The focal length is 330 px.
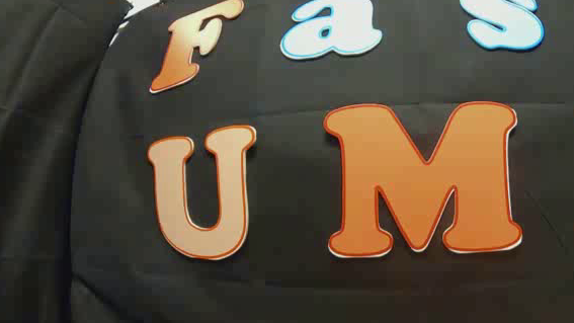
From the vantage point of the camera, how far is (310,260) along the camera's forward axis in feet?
2.011

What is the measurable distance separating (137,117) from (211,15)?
1.223ft

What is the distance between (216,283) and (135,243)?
10.43 inches

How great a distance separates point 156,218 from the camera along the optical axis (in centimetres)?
75.6

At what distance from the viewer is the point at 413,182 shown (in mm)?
559

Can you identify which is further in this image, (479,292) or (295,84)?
(295,84)

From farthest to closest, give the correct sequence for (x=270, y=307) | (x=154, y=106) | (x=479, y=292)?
(x=154, y=106)
(x=270, y=307)
(x=479, y=292)

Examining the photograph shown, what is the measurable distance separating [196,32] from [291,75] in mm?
357

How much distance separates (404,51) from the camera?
2.074 ft

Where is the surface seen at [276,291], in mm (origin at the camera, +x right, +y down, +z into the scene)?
(-33, 303, 630)

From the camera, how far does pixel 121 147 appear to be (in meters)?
0.826

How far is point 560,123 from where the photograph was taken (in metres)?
0.468

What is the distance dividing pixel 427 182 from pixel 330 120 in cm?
23.5

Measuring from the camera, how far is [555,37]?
1.616 ft

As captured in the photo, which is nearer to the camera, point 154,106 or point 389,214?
point 389,214

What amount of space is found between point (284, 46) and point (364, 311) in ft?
2.257

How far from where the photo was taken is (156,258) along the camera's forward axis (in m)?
0.740

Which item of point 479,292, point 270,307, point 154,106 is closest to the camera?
point 479,292

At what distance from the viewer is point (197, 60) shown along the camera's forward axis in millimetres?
805

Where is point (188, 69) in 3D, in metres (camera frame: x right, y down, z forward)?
(-0.272, -0.276, 0.808)

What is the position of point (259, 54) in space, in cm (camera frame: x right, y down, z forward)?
(-7.9, -29.4, 75.1)

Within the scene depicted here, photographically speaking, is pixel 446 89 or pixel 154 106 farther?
pixel 154 106

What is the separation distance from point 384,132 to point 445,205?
7.76 inches
